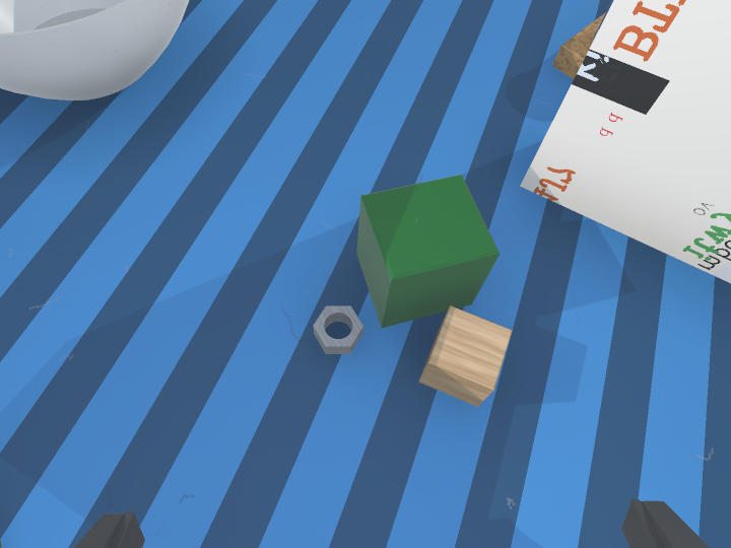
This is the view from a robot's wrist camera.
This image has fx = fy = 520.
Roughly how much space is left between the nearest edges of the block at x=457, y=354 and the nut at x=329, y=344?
2.6 cm

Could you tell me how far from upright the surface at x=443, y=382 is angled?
0°

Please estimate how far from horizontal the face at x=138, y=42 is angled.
67°

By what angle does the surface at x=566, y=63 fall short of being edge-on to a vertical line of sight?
0°

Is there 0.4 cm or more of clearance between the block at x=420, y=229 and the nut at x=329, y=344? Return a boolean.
True

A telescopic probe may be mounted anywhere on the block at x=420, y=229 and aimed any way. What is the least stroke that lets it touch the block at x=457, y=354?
0.6 cm

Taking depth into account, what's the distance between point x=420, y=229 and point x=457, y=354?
4.3 cm

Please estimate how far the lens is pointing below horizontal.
62°

